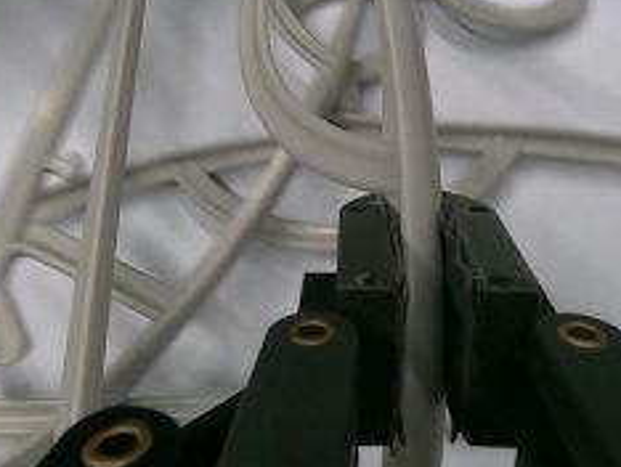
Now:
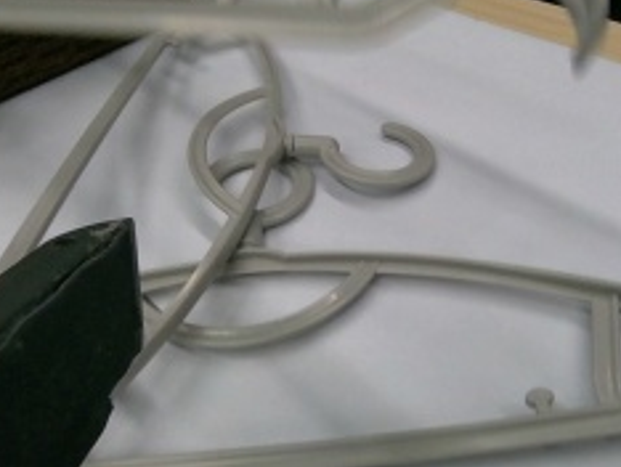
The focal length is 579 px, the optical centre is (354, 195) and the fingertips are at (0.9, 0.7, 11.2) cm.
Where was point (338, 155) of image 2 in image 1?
out of view
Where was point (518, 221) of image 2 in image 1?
out of view
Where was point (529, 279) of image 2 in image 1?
out of view
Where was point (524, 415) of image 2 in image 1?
out of view
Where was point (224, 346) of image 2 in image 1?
[325, 249]
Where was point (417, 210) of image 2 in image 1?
[567, 63]
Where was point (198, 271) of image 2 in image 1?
[283, 149]
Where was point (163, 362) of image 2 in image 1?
[249, 264]
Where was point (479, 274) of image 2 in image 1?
out of view
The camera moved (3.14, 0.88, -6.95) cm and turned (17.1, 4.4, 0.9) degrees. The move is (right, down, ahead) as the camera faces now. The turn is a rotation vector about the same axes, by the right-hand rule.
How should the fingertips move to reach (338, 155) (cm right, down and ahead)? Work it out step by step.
In image 1: out of view, so can't triangulate
Depth by eye ≈ 32.4 cm
Right of the camera = (x - centre x) * depth / focal length = (338 - 354) * 32.4 / 579 = -0.9 cm
Down from the camera = (y - centre y) * depth / focal length = (155 - 195) * 32.4 / 579 = -2.2 cm
From the fingertips = (right, down, depth) - fingertips = (-0.9, -2.2, 32.4) - (0.9, 0.7, 11.2) = (-1.8, -2.9, 21.2) cm
Would the fingertips close on that exact spot? no
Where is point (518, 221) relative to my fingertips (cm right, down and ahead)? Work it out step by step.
In image 1: out of view, so can't triangulate
Depth by eye ≈ 29.2 cm
Right of the camera = (x - centre x) * depth / focal length = (518 - 354) * 29.2 / 579 = 8.3 cm
Down from the camera = (y - centre y) * depth / focal length = (221 - 195) * 29.2 / 579 = 1.3 cm
From the fingertips = (right, down, depth) - fingertips = (8.3, 1.3, 29.2) - (0.9, 0.7, 11.2) = (7.4, 0.6, 18.0) cm
Would the fingertips close on that exact spot? no
